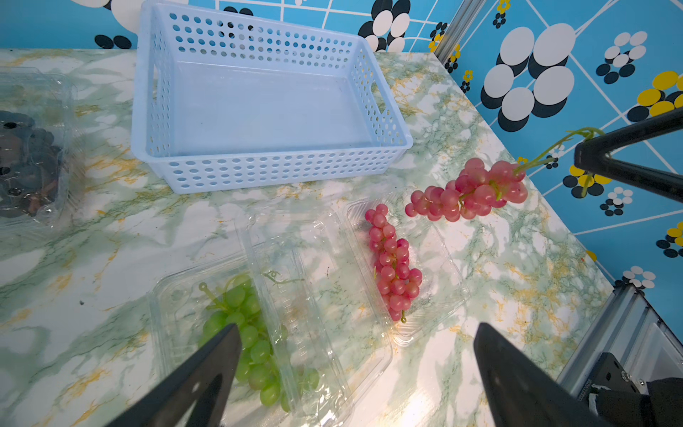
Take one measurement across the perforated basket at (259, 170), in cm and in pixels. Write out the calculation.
Physical size ≈ 35.0 cm
Edges: (134, 93), (404, 119)
Size in pixels = √((404 − 134)² + (119 − 93)²) = 271 px
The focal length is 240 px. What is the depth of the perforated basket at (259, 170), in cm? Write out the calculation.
Distance = focal length × physical size / size in pixels = 240 × 35.0 / 271 = 31.0 cm
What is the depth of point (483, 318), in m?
0.370
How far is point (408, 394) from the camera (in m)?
0.290
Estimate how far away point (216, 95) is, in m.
0.389
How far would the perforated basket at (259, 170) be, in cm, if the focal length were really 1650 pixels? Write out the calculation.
Distance = focal length × physical size / size in pixels = 1650 × 35.0 / 271 = 213.1 cm
